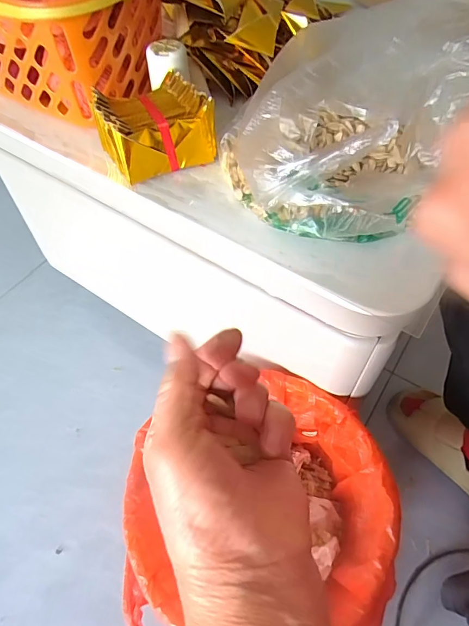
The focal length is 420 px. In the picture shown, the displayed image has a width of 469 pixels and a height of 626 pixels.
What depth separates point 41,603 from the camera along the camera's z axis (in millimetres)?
609

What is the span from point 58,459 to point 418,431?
622 mm

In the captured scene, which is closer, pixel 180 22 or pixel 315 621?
pixel 315 621

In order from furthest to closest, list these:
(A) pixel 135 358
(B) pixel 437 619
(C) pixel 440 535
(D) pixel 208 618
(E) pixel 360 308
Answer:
(A) pixel 135 358 → (C) pixel 440 535 → (B) pixel 437 619 → (E) pixel 360 308 → (D) pixel 208 618

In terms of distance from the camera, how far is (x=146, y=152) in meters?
0.45

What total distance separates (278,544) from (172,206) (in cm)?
35.2

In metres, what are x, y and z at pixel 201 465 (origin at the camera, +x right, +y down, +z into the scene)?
(-0.014, 0.063, 0.174)

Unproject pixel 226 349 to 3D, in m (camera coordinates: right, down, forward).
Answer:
(-0.004, 0.020, 0.231)

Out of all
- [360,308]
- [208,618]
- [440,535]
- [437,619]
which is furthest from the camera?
[440,535]

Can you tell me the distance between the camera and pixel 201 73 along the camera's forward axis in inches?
21.96

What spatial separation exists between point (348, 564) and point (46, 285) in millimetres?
808

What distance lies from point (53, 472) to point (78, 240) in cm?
39.6

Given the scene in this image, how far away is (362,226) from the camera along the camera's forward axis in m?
0.37

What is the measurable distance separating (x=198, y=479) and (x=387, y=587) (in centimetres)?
34.2

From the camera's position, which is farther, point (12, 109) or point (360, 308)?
point (12, 109)

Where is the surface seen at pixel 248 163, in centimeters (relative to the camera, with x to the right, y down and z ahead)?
(1.1, -12.1, 34.1)

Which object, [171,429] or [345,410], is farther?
[345,410]

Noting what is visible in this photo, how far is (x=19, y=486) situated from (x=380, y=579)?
589 millimetres

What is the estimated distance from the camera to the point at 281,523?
181 mm

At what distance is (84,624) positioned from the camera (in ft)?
1.93

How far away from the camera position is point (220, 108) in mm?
566

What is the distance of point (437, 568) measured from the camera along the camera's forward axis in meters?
0.60

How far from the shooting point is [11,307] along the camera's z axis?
931mm
